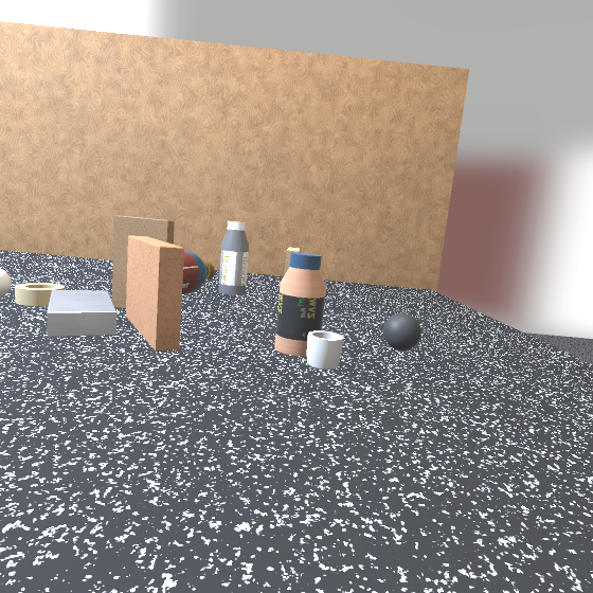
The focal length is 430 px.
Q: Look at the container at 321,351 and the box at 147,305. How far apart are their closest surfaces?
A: About 11.4 centimetres
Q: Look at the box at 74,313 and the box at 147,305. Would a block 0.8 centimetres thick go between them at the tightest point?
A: Yes
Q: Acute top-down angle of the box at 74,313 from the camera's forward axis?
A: About 28°
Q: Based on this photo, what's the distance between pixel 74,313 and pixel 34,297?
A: About 14.5 centimetres
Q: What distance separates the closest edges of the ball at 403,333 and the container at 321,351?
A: About 7.8 centimetres
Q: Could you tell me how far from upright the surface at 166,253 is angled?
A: About 1°
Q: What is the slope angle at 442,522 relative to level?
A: About 0°
